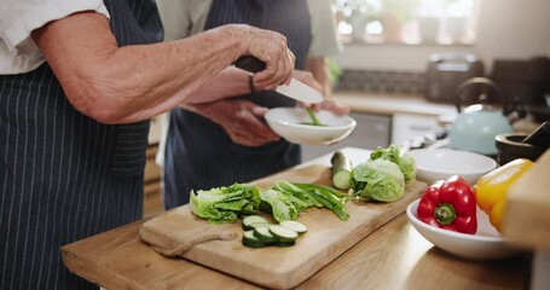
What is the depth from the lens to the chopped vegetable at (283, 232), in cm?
82.8
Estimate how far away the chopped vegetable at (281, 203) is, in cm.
93.8
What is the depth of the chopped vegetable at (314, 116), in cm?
154.2
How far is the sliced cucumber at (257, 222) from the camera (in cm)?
89.4
